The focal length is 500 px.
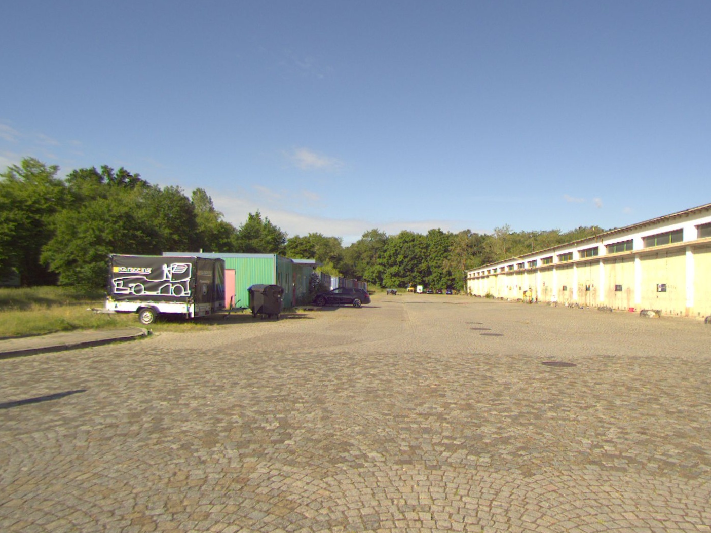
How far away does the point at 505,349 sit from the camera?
10.9m

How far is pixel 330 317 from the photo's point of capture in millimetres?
19811

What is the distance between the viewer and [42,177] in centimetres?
7043

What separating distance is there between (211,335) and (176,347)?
206 centimetres

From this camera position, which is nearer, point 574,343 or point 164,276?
point 574,343

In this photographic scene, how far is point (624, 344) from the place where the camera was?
12273 millimetres

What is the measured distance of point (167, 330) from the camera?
46.9 ft

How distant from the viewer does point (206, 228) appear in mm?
77357

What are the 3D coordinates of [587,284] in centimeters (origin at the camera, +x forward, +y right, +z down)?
(4104, 1958, 145)

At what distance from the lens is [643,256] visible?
103 feet

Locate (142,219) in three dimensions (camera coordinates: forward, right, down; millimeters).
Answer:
(49558, -20453, -4336)

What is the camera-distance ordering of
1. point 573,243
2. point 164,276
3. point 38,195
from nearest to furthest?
1. point 164,276
2. point 573,243
3. point 38,195

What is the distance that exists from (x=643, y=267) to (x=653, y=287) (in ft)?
6.33

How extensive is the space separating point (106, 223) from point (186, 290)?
109ft

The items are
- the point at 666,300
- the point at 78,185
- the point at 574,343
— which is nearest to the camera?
the point at 574,343

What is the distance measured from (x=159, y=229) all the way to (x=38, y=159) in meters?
33.5

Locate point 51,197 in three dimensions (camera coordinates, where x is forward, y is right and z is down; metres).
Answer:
(68.93, -40.01, -8.73)

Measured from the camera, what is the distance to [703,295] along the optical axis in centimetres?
2488

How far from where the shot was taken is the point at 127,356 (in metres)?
9.76

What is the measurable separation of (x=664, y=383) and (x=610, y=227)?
105 ft

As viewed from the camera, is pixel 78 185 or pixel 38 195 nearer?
pixel 38 195

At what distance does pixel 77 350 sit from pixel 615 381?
10.1 m
